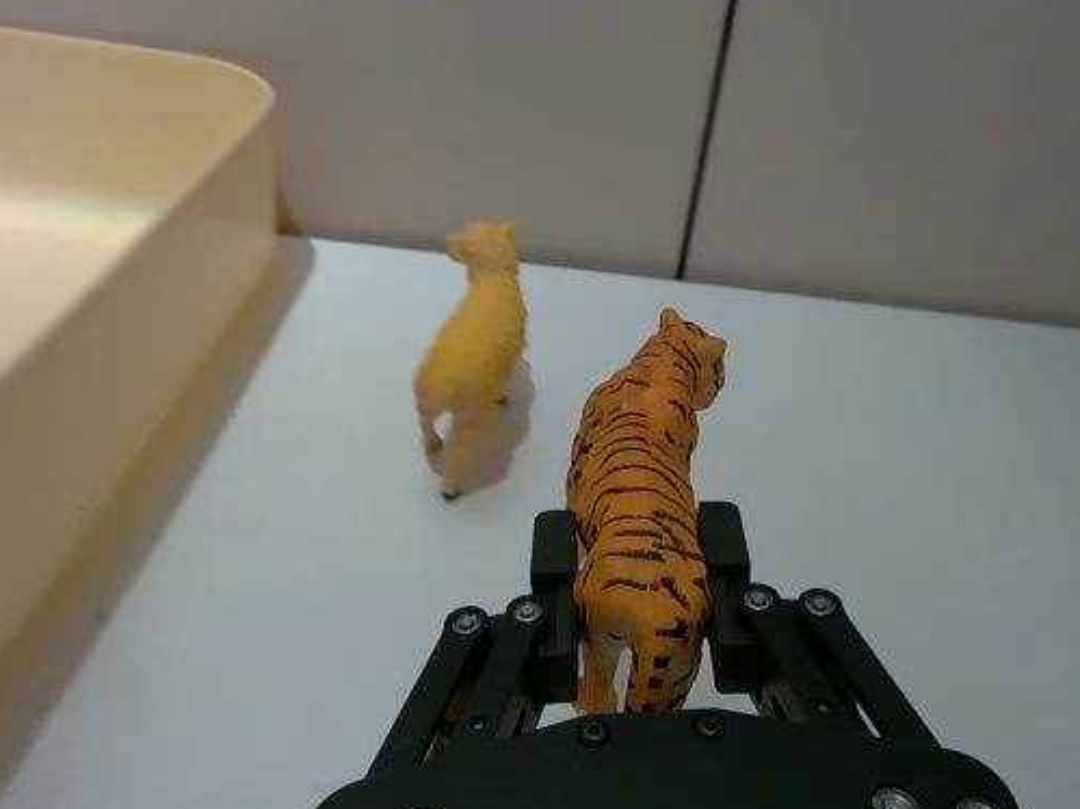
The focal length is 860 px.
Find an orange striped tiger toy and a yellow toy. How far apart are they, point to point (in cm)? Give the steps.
Orange striped tiger toy: at (641, 474), depth ≈ 16.8 cm
Yellow toy: at (472, 349), depth ≈ 27.0 cm
Offset across the image ≈ 5.7 cm
Depth offset = 27.0 - 16.8 = 10.2 cm
Straight-line distance = sqrt(offset across the image^2 + depth offset^2) = sqrt(5.7^2 + 10.2^2) = 11.7 cm
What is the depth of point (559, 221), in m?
0.42
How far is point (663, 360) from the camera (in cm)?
18.9
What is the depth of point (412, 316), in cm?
37.1
